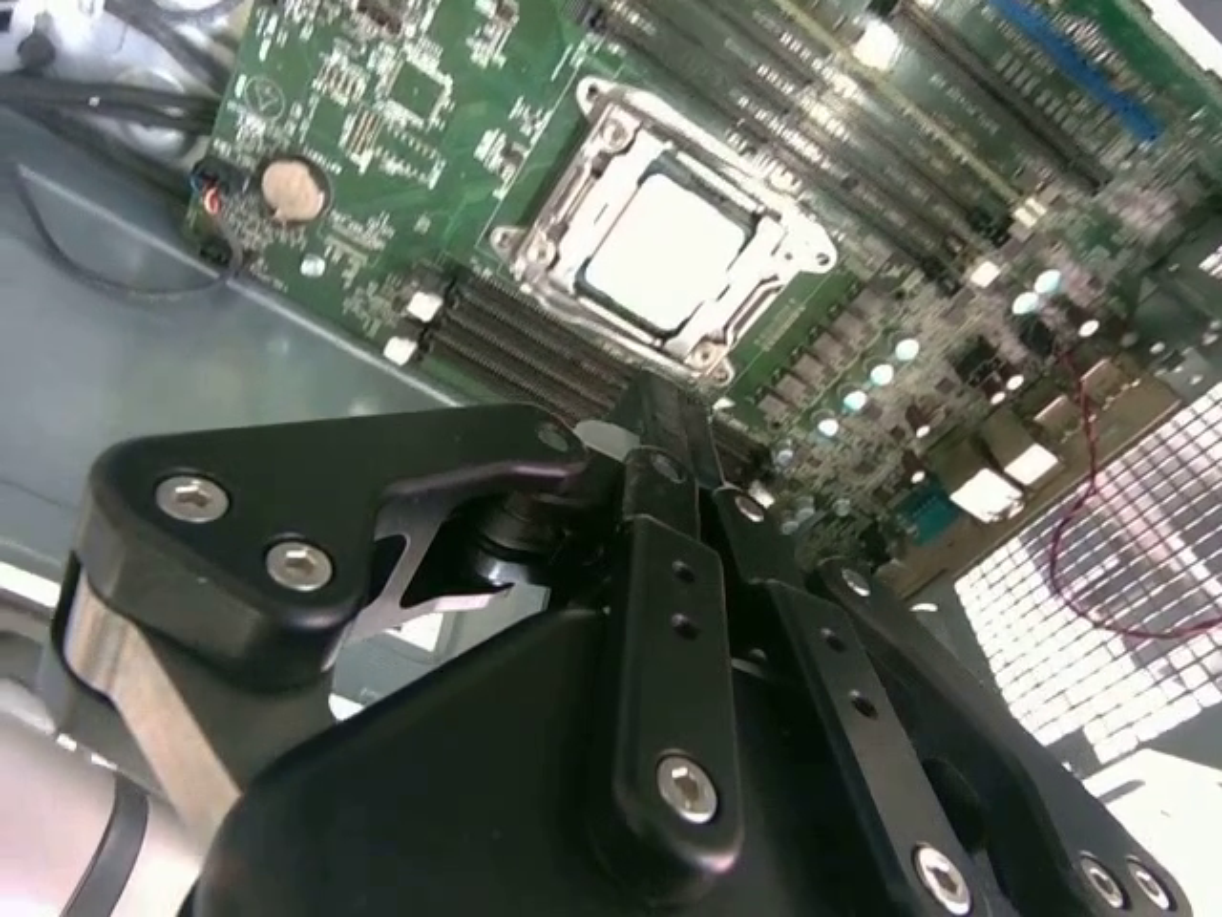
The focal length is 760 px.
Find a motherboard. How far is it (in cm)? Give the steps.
Pixel: (850, 218)
Endpoints: (260, 280), (1142, 280)
Span in pixels = 1142 - 260 = 882 px
True span ~ 31.5 cm
Distance from the camera = focal length * true span / span in pixels = 760 * 31.5 / 882 = 27.1 cm
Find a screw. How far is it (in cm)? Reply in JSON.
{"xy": [684, 788], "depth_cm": 6.5}
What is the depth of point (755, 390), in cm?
29.4
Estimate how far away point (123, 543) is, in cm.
6.6
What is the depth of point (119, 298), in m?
0.234
